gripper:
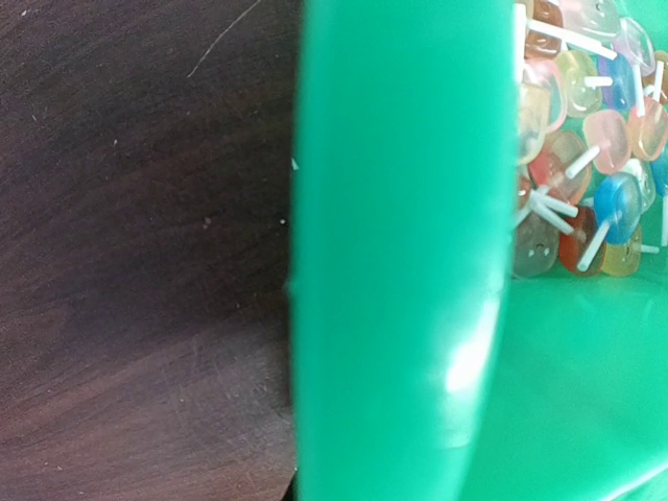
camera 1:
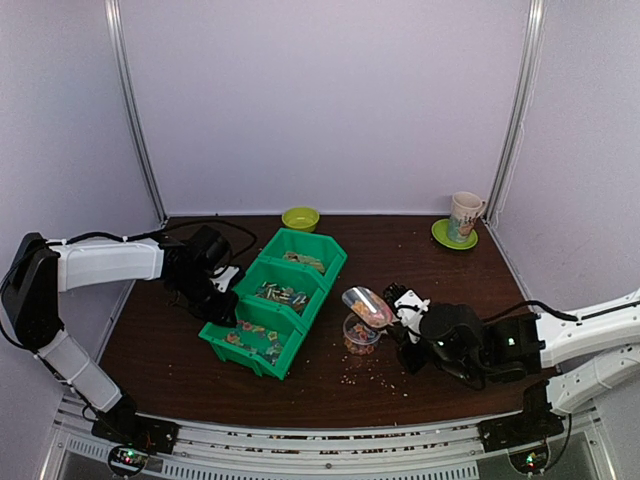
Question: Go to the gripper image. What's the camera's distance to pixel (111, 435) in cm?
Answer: 13.2 centimeters

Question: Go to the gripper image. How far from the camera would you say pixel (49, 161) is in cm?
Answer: 10.5 centimeters

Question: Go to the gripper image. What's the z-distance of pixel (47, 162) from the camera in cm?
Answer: 10.4 centimeters

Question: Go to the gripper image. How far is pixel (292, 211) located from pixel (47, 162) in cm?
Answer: 10.7 centimeters

